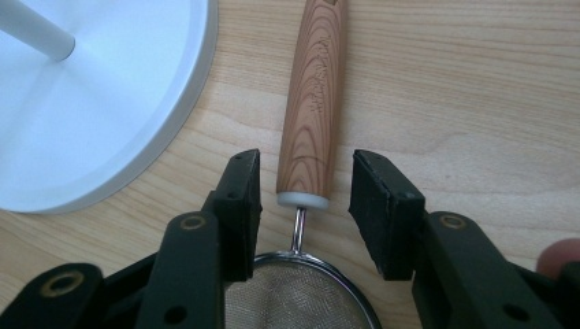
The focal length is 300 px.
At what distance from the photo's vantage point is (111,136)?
161 millimetres

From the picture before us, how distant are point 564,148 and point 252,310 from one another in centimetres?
13.2

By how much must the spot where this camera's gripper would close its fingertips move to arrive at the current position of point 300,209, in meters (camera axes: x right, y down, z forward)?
(-0.005, 0.010, 0.001)

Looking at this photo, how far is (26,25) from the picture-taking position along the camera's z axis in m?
0.16

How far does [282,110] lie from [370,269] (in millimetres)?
83

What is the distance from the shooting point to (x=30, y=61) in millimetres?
195

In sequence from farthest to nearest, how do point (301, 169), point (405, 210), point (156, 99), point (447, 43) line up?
point (156, 99) > point (447, 43) > point (301, 169) > point (405, 210)

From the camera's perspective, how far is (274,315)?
0.12 meters

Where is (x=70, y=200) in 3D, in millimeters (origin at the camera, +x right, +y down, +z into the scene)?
(-117, 19, 157)

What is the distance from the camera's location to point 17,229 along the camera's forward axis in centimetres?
17.8

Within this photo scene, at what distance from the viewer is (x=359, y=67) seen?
14.3 centimetres

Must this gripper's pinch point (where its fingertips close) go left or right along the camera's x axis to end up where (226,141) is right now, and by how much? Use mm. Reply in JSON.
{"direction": "left", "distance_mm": 41}

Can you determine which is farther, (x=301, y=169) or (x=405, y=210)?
(x=301, y=169)

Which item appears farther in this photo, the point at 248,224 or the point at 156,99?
the point at 156,99

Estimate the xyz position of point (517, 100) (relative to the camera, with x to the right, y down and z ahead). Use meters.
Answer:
(0.093, -0.026, 0.120)

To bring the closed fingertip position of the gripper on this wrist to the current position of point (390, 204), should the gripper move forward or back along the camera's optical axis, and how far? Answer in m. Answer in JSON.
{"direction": "back", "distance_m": 0.040}

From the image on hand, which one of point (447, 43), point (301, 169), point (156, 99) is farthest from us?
point (156, 99)

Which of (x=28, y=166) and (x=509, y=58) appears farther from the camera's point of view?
(x=28, y=166)

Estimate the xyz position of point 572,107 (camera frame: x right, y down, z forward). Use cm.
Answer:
(11.0, -2.2, 11.5)

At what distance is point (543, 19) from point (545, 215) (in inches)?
3.25

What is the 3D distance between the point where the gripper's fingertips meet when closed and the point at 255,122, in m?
0.05

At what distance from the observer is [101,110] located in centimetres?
16.8

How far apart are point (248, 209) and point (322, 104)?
59mm

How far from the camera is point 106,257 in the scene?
0.16 meters

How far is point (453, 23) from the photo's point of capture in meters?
0.14

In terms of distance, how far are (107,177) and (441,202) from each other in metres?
0.16

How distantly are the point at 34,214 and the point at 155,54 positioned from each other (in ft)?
0.40
